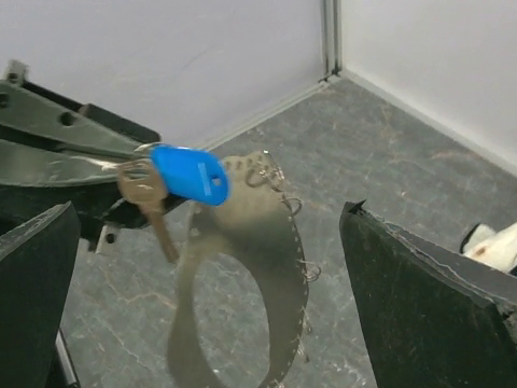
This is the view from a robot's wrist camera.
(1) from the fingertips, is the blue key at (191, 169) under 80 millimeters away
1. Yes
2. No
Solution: 1. Yes
